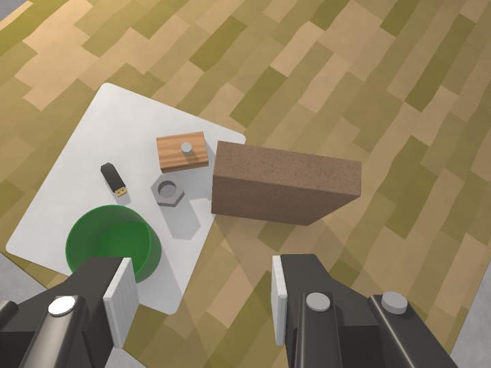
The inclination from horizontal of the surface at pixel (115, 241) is 0 deg.
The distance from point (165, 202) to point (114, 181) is 7.7 cm.
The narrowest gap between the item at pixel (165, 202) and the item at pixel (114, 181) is 3.3 cm.
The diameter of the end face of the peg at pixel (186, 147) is 1.4 cm.
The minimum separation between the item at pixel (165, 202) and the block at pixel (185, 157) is 0.9 cm.
